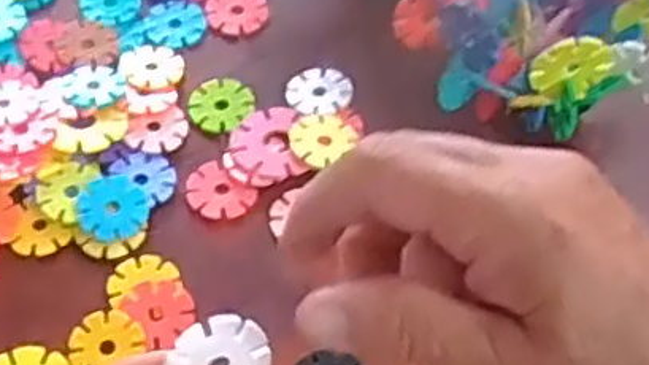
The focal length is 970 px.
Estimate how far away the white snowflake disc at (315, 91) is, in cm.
47.4
